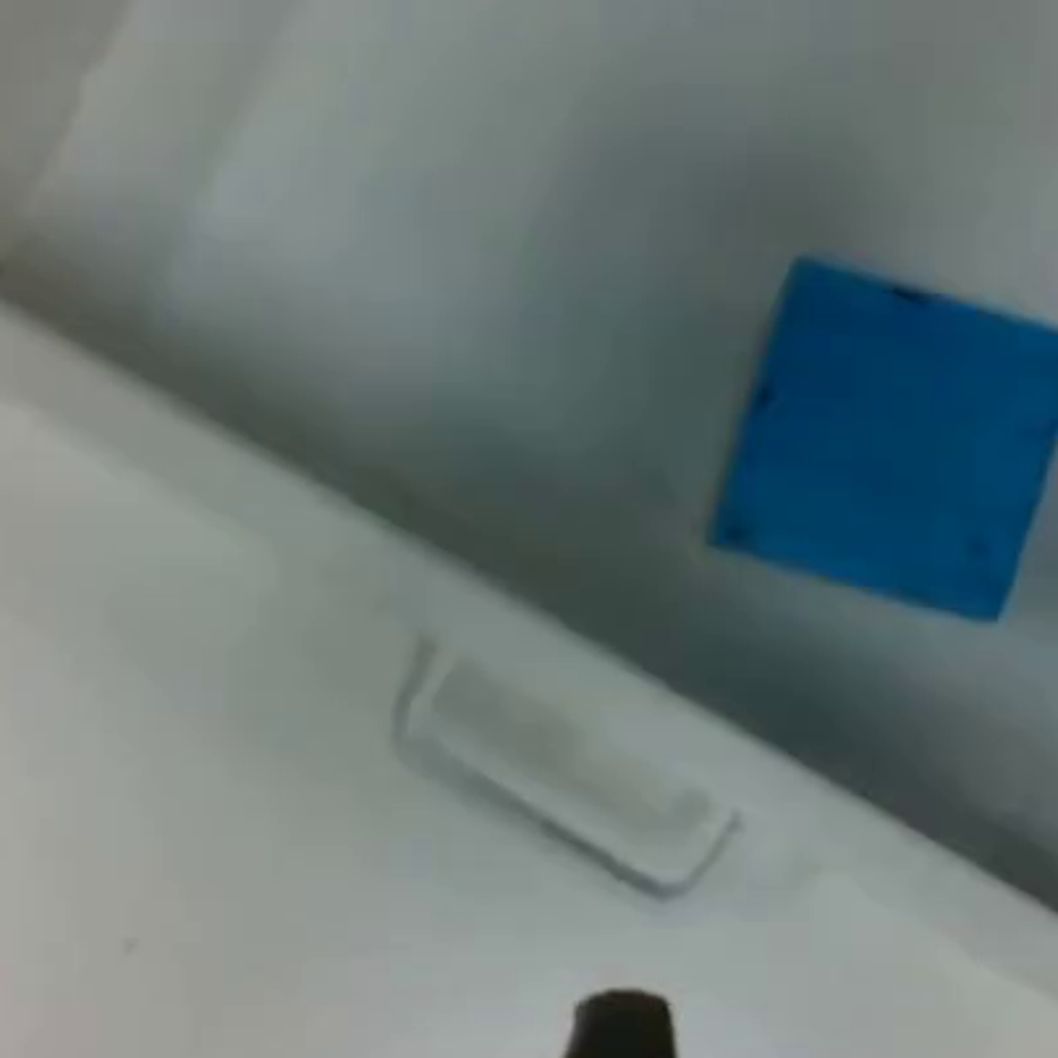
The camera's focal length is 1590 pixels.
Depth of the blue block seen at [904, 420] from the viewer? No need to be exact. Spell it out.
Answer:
Two hundred sixty-eight millimetres
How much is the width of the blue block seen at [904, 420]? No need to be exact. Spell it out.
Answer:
Fifty-one millimetres
